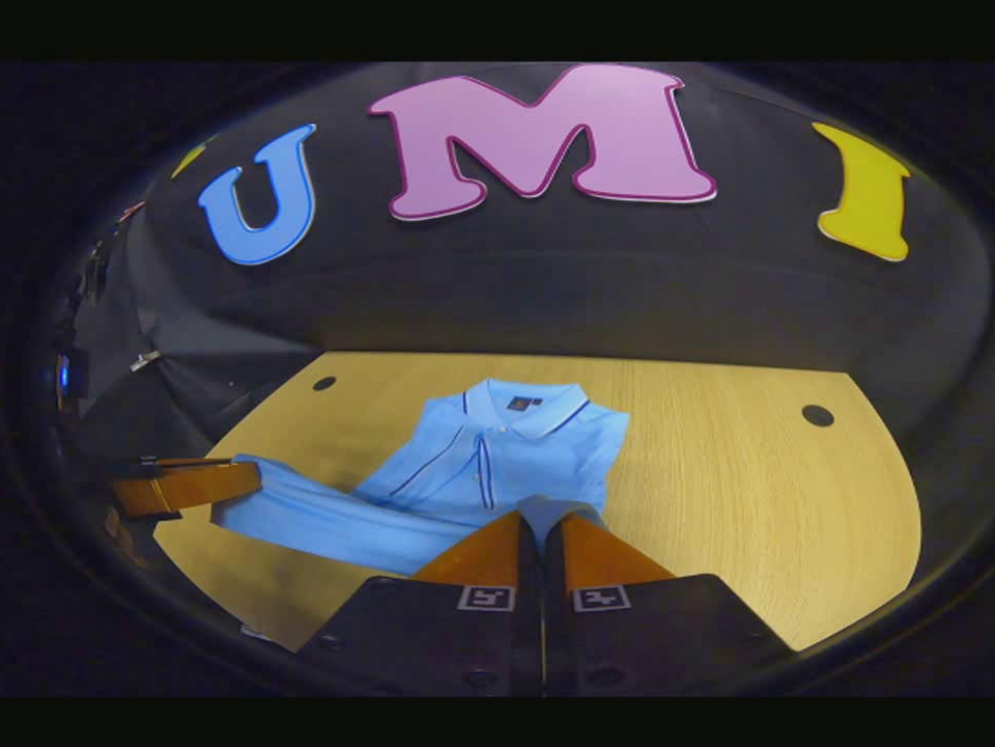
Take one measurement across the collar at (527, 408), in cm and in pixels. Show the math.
Real span ≈ 16.9 cm
Edges: (464, 405), (576, 412)
Span in pixels = √((576 - 464)² + (412 - 405)²) = 112 px
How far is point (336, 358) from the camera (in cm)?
67.7
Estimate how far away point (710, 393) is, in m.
0.45
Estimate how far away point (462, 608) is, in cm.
6.2
